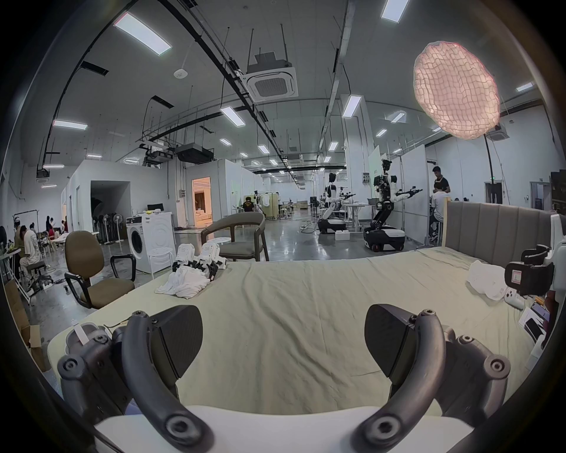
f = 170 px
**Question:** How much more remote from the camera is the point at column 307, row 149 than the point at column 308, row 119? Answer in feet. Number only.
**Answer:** 5.8

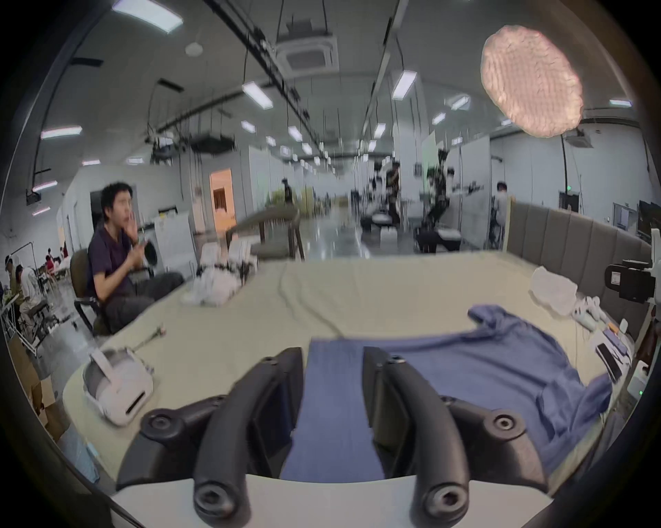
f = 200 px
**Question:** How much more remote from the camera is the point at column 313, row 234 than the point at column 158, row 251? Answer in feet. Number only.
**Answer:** 9.7

